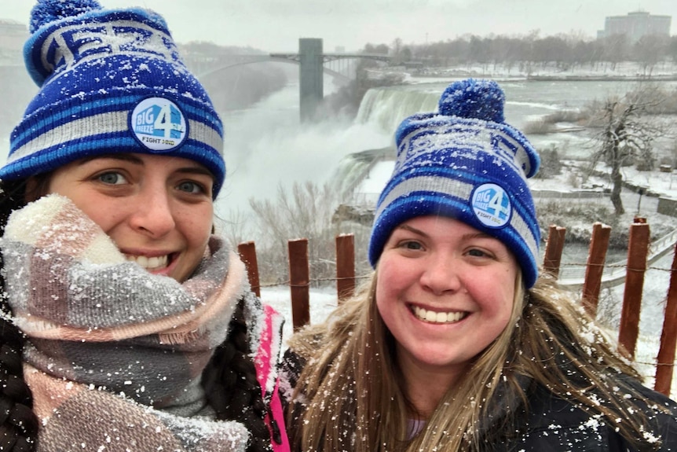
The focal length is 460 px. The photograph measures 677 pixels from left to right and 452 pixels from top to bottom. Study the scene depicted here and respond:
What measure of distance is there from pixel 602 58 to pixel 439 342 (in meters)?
27.9

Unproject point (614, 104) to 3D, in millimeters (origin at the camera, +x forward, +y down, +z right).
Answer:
(17516, -4672, 10594)

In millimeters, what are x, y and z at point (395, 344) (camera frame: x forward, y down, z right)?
(1437, 373, 179)

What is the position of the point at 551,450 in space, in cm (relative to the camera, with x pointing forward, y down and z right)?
(104, 51, 49)

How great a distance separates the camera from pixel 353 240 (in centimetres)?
270

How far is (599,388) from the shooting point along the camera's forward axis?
1134mm

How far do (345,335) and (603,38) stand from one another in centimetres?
2841

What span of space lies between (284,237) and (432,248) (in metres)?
13.3

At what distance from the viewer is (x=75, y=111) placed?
92cm

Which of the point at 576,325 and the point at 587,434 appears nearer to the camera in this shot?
the point at 587,434

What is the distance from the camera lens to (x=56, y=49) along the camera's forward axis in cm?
101

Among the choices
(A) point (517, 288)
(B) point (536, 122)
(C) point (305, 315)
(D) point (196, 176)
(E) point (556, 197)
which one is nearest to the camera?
(D) point (196, 176)

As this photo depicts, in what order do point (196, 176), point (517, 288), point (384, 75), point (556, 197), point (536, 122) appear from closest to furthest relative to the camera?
1. point (196, 176)
2. point (517, 288)
3. point (556, 197)
4. point (536, 122)
5. point (384, 75)

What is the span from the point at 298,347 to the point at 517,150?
1000mm

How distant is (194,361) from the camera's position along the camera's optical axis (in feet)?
3.05

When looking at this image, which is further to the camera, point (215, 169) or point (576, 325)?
point (576, 325)

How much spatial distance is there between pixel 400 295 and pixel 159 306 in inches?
24.8

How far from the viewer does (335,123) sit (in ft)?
109

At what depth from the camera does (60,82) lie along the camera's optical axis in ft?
3.11

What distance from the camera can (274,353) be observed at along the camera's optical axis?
4.08ft

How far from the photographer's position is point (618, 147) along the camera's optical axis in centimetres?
1730

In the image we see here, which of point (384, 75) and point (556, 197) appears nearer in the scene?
point (556, 197)

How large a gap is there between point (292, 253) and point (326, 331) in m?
0.89
